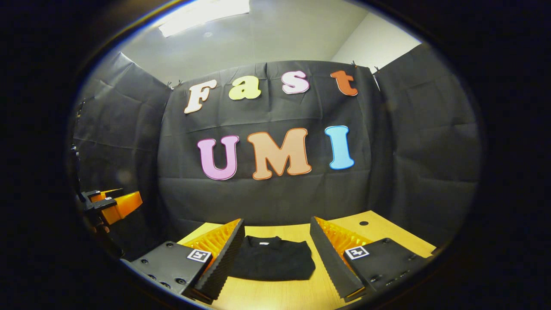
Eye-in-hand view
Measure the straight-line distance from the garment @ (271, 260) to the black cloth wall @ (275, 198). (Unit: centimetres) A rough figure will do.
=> 44 cm.
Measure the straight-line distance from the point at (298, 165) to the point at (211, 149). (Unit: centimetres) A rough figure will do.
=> 57 cm.
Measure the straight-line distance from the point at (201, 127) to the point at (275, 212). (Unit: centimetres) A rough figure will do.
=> 83 cm.
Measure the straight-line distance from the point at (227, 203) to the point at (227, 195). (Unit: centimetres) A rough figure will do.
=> 6 cm.
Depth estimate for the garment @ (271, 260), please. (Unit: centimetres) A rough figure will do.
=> 45 cm.
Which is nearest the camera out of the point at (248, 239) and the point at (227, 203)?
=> The point at (248, 239).
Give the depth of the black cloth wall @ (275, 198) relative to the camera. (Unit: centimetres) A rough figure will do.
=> 84 cm.
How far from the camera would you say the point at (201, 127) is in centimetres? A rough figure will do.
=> 89 cm.
